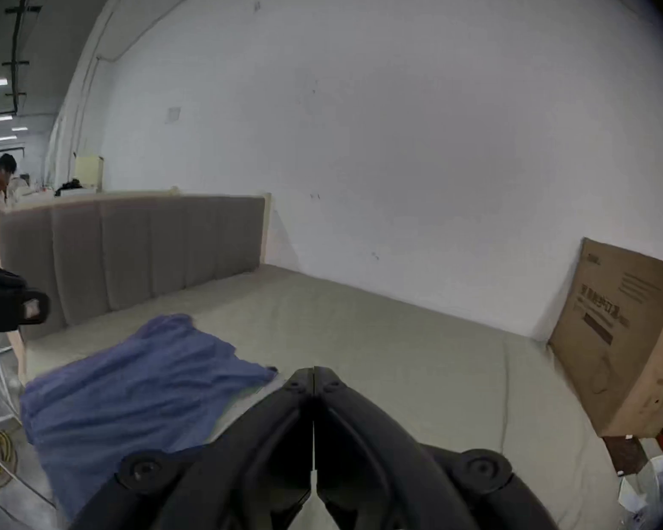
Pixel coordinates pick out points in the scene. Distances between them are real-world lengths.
> Distance from pixel (178, 150) to pixel (452, 110)? A rough figure will do. Tell me briefly.
Approximately 177 cm.
> Tell me if pixel (210, 236) is farther away than pixel (370, 334). Write 1 for yes and 0 for no.
1
> camera distance: pixel (178, 150) less than pixel (452, 110)? Write 1 for yes and 0 for no.
0
> From the viewpoint of this shot, is pixel (422, 332) under 30 cm away? Write 1 for yes and 0 for no.
0
